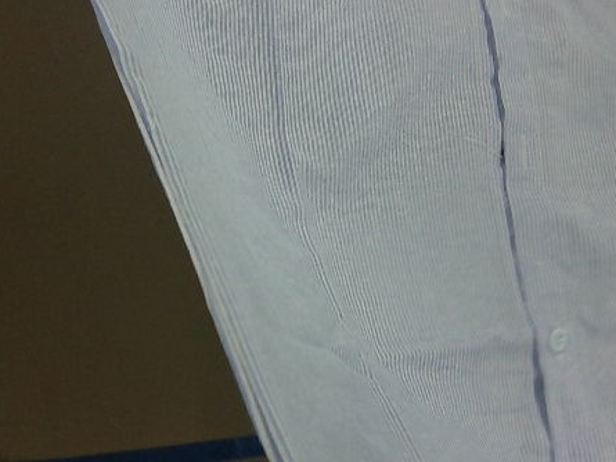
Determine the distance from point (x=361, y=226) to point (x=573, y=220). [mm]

Roughly 134 millimetres in a straight line.

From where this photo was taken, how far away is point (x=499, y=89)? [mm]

That's 372 millimetres.

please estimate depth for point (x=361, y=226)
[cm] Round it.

Roughly 33 centimetres.

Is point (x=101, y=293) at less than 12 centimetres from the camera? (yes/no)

No

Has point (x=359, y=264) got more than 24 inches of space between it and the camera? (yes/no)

No

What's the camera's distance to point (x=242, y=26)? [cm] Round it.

Roughly 32 centimetres from the viewpoint.

